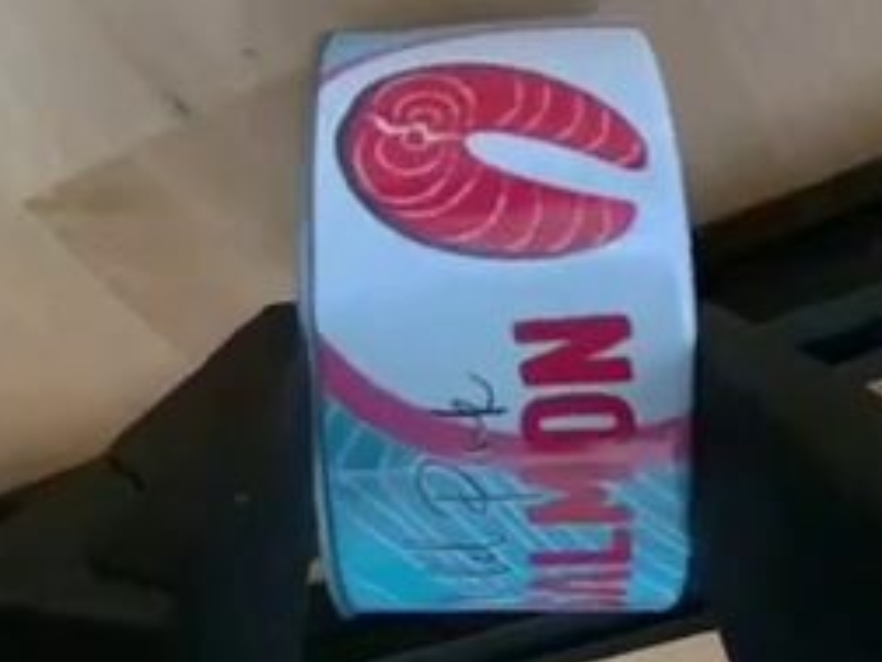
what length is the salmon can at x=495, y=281 close to 5.5 cm
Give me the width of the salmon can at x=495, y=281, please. Somewhere near 3.3 cm.
